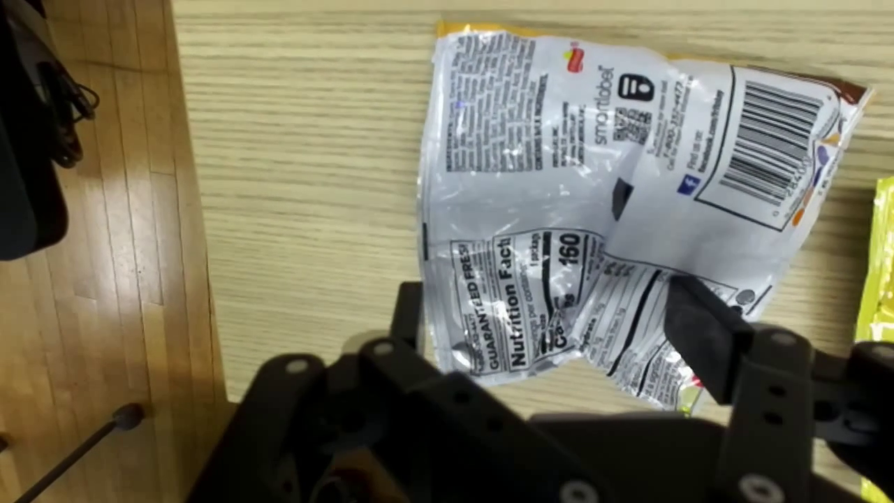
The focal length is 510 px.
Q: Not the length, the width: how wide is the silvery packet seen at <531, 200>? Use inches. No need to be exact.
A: 5in
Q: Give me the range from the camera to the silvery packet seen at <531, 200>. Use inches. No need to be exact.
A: 6in
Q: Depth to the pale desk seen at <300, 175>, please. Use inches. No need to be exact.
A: 8in
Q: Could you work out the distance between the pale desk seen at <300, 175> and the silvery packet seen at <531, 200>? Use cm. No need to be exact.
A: 9cm
